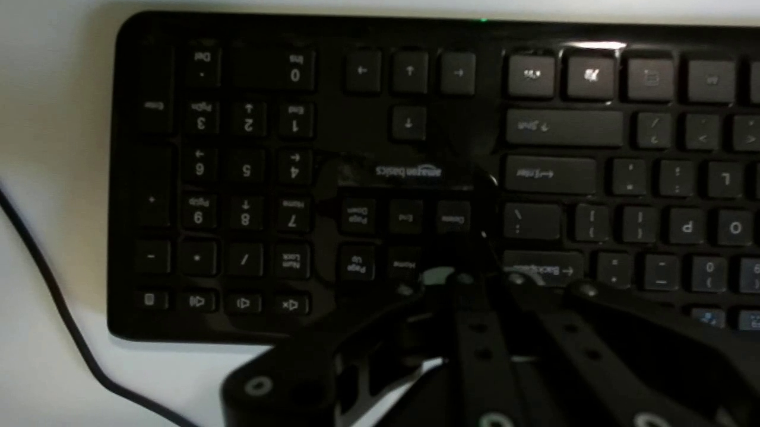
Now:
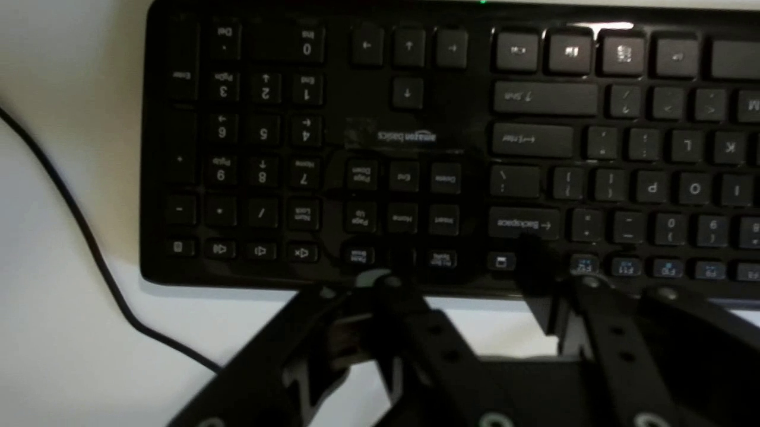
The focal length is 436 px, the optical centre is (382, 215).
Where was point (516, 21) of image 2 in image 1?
[528, 42]
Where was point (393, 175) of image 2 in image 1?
[393, 216]
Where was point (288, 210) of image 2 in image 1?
[275, 257]
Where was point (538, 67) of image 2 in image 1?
[555, 92]
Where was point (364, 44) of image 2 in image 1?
[360, 69]
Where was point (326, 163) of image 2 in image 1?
[317, 202]
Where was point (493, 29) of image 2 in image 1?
[503, 51]
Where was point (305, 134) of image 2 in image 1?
[293, 170]
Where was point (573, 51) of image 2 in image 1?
[594, 74]
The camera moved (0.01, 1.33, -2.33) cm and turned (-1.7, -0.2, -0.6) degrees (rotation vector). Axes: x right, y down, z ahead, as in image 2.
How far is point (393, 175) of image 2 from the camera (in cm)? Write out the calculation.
Same point in image 1: (393, 216)
Lens distortion: small
With the camera's turn undone = (393, 216) rotated by (1.7, 0.2, 0.6) degrees = (395, 203)
Disparity in y = 203 - 175 = 28 px
Pixels from centre = 203 - 215 = -12 px
Depth = (focal length × move down - pixels from centre × move ahead) / disparity = (436 × 1.33 - (-12) × (-2.33)) / 28 = (579.88 - 27.96) / 28 = 551.92 / 28 = 19.7 cm
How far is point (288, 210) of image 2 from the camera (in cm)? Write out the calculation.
Same point in image 1: (275, 257)
Lens distortion: small
With the camera's turn undone = (275, 257) rotated by (1.7, 0.2, 0.6) degrees = (276, 243)
Disparity in y = 243 - 210 = 33 px
Pixels from centre = 243 - 215 = 28 px
Depth = (focal length × move down - pixels from centre × move ahead) / disparity = (436 × 1.33 - 28 × (-2.33)) / 33 = (579.88 - (-65.24)) / 33 = 645.12 / 33 = 19.5 cm
